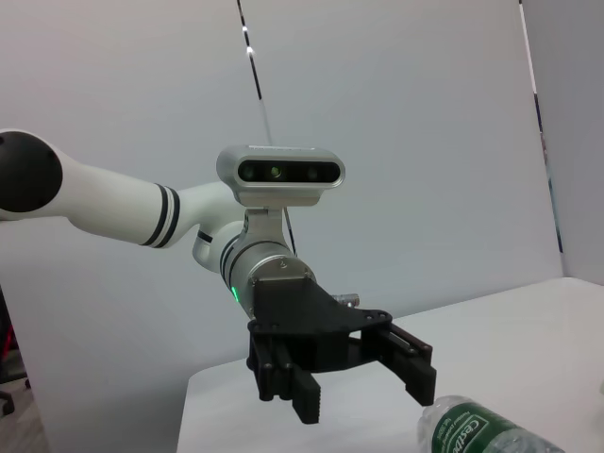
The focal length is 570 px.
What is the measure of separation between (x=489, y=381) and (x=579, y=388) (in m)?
0.088

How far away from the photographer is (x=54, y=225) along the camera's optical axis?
0.811 meters

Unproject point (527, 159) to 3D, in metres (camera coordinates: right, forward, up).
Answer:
(0.335, 0.882, 0.105)

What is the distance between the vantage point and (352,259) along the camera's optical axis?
87.6 centimetres

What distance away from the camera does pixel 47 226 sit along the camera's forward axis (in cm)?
81.0

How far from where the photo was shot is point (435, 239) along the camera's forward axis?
2.900ft

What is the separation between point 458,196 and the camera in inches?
34.61

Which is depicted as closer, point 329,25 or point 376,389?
point 376,389

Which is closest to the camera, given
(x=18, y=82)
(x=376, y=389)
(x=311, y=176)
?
(x=311, y=176)

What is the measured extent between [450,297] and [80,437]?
59.5cm

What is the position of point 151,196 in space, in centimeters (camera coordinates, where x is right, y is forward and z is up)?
(-13.9, 50.8, 2.8)

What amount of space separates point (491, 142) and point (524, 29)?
170 millimetres

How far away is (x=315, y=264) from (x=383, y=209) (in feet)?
0.437

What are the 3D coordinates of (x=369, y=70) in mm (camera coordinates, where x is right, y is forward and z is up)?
(89, 839, 231)

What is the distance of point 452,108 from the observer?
859 mm

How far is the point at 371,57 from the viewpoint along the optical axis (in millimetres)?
837

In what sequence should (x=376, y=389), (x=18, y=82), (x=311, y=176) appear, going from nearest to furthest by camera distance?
(x=311, y=176)
(x=376, y=389)
(x=18, y=82)

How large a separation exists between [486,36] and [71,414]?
826 millimetres

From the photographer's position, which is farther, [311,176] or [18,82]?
[18,82]

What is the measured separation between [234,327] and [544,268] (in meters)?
0.492

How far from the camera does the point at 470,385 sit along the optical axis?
606mm

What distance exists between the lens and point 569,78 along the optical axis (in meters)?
0.788
